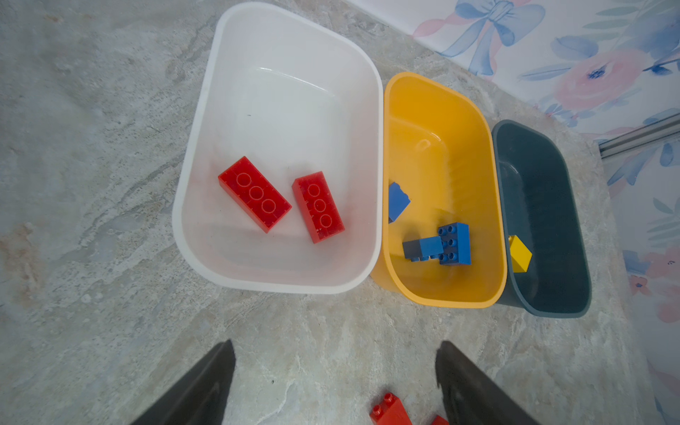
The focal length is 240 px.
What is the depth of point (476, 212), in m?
0.31
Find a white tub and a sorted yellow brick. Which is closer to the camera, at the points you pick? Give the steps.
White tub: at (289, 108), depth ≈ 27.9 cm
Sorted yellow brick: at (520, 254), depth ≈ 33.1 cm
Depths: 27.9 < 33.1
Answer: white tub
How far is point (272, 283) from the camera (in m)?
0.18
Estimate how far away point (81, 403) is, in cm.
17.0
